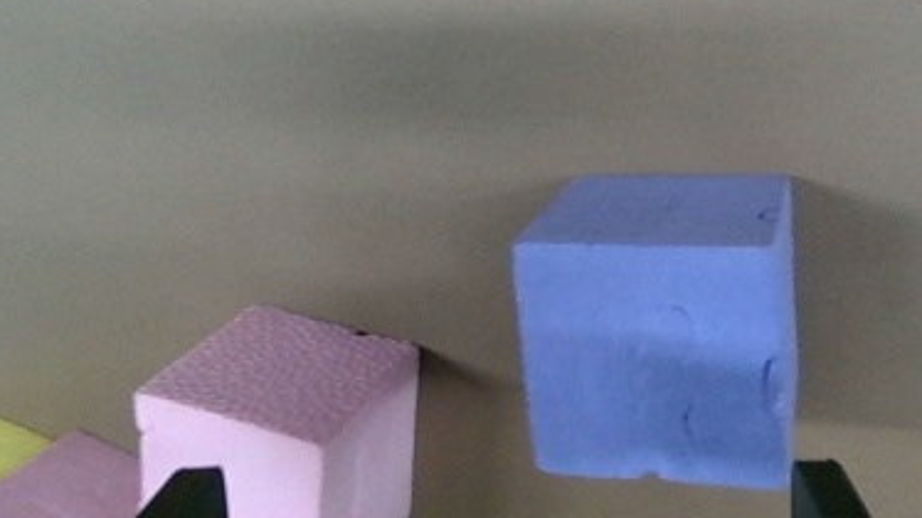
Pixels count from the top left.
Should the hand be moved left or right to match up with the pink block at (287, 400)? Return JSON.
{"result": "left"}
How far forward, along the gripper's axis, is the pink block at (287, 400) from the tips of the jaws? In centimetres, please. Round it. Return JSON.
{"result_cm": 9}
